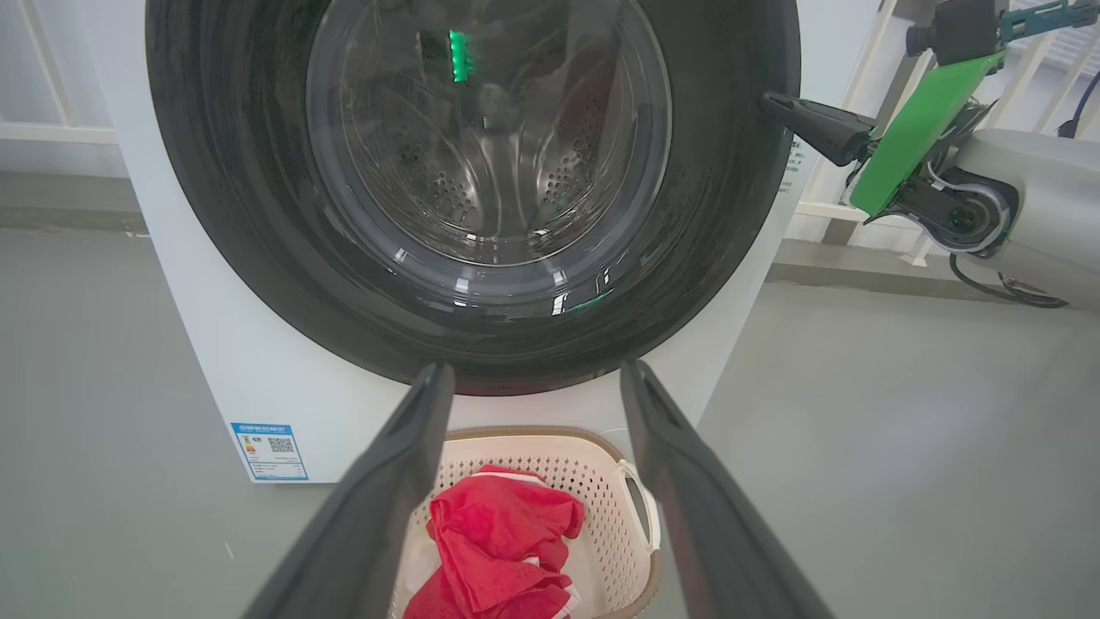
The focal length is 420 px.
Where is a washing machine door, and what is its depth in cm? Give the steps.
Position in the image: (713, 214)
Edge pixels: (187, 198), (773, 198)
Apparent span = 773 - 187 = 586 px
Actual span ≈ 46.0 cm
Distance from the camera = focal length × actual span / apparent span = 420 × 46.0 / 586 = 33.0 cm
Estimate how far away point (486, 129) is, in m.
0.381
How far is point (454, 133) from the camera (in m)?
0.380
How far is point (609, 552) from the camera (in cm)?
47.9
